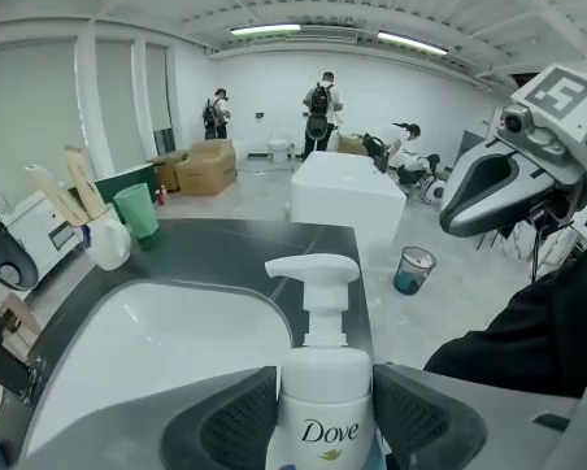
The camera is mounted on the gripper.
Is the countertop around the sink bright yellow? No, it's dark grey.
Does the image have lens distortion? Yes, a wide-angle fisheye curve.
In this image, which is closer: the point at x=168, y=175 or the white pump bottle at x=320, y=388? That would be the white pump bottle at x=320, y=388.
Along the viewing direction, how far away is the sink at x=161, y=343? It's 24 centimeters away.
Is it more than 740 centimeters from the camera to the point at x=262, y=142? no
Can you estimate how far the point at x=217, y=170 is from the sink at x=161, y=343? The distance is about 283 centimeters.
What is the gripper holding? The gripper is holding a white Dove pump bottle between its jaws.
